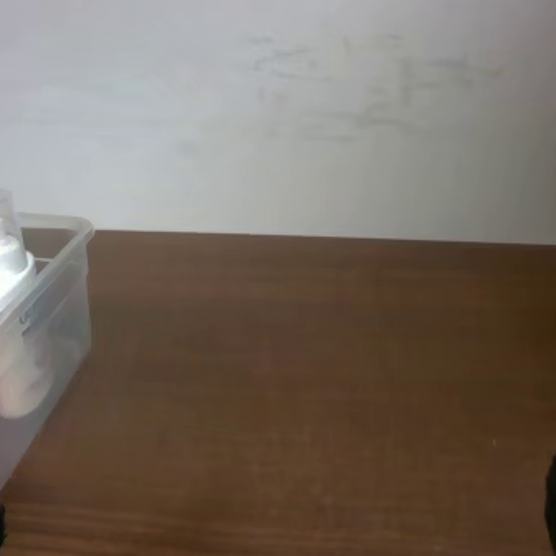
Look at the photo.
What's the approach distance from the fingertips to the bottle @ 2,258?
22.3 cm.

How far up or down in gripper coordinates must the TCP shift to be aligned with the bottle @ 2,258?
4.0 cm down.

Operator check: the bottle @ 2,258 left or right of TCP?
Left.

